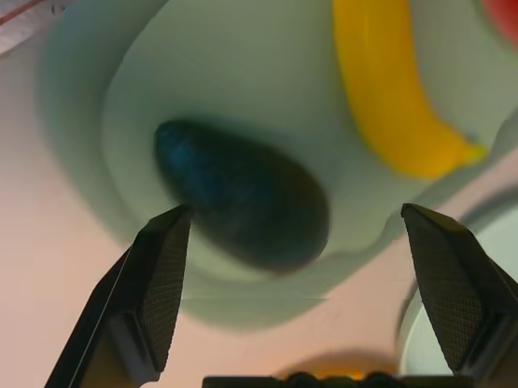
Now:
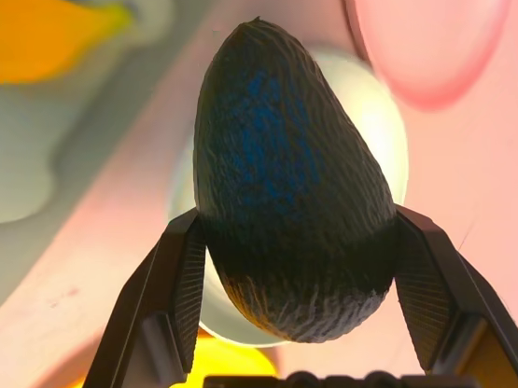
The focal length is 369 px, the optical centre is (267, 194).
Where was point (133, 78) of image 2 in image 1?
[444, 182]
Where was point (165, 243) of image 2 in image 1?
on the gripper
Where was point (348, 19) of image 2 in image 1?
out of view
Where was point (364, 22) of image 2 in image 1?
out of view
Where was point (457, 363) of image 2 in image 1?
on the gripper
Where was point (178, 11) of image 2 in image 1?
[493, 146]
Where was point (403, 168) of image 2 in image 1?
out of view
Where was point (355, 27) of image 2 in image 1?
out of view
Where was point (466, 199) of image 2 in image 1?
out of view
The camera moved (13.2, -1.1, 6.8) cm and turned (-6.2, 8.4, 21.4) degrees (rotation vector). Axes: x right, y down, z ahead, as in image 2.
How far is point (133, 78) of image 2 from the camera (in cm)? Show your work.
Same point in image 1: (444, 182)
Lens distortion: small
Corrected for the turn = (444, 182) rotated by (6.2, -8.4, -21.4) degrees = (362, 92)
Disparity in x = 362 - 133 = 229 px
Pixels from centre = 362 - 267 = 95 px
Depth = (focal length × move right - pixels from centre × move ahead) / disparity = (369 × 13.2 - 95 × 6.8) / 229 = (4870.8 - 646) / 229 = 4224.8 / 229 = 18.4 cm
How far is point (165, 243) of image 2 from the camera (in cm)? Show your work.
Same point in image 1: it moves with the camera, so can't triangulate
Depth by eye ≈ 10.8 cm
